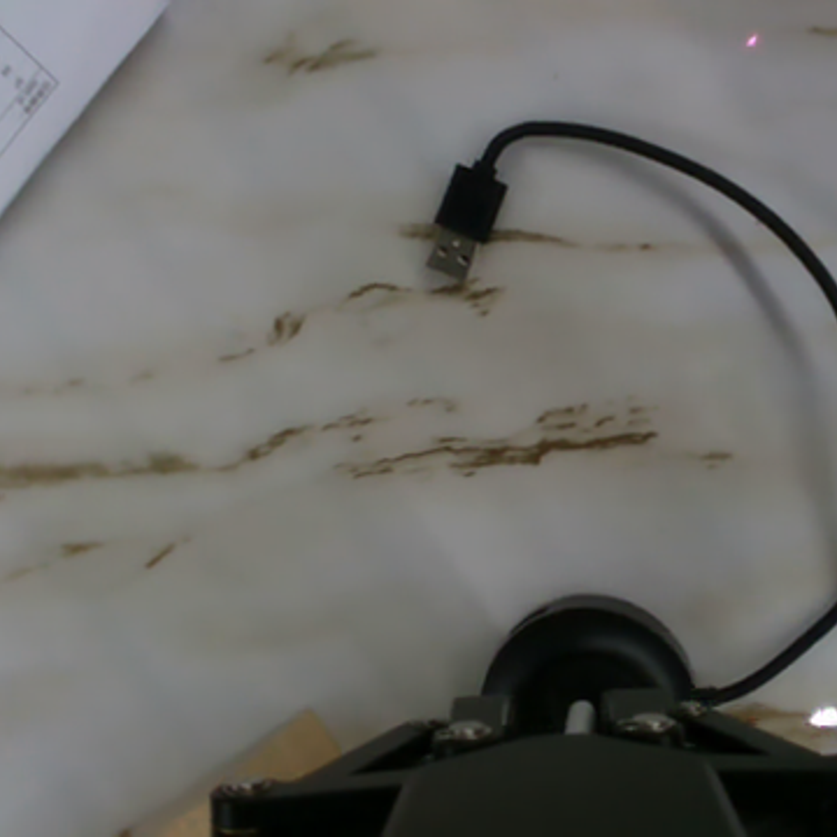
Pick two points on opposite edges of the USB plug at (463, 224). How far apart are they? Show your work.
Physical span ≈ 3.2 cm
Edges: (444, 274), (486, 166)
Apparent span = √((486 - 444)² + (274 - 166)²) = 116 px
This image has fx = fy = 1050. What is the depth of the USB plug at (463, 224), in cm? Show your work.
Depth = focal length · physical span / apparent span = 1050 · 3.2 / 116 = 29.0 cm
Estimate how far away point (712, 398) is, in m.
0.293
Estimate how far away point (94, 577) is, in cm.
31.0
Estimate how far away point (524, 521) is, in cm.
29.9
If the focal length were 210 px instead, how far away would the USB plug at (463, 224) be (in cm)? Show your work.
Depth = focal length · physical span / apparent span = 210 · 3.2 / 116 = 5.8 cm
